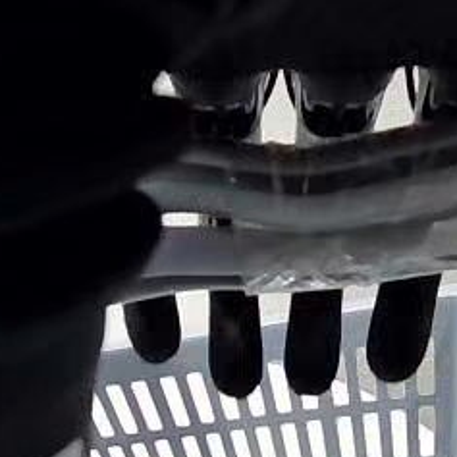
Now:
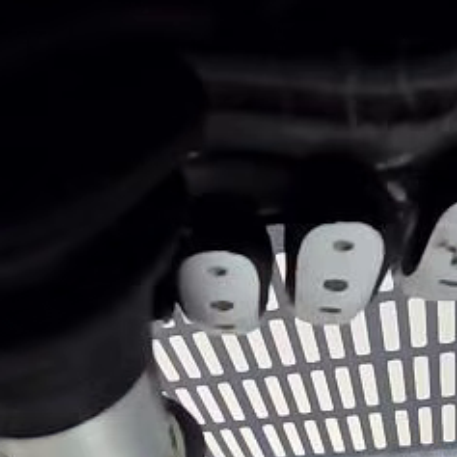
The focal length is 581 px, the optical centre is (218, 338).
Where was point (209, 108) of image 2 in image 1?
moved
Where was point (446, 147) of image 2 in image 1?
moved
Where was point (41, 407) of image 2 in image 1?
on the gripper
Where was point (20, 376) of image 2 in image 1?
on the gripper
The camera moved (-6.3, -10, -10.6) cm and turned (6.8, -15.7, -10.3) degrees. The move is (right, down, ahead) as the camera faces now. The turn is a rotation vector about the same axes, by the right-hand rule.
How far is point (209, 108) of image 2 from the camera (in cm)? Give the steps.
In image 1: it moved, so can't triangulate
Estimated depth ≈ 6.7 cm
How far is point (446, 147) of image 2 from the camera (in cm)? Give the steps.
In image 1: it moved, so can't triangulate
Estimated depth ≈ 7.1 cm
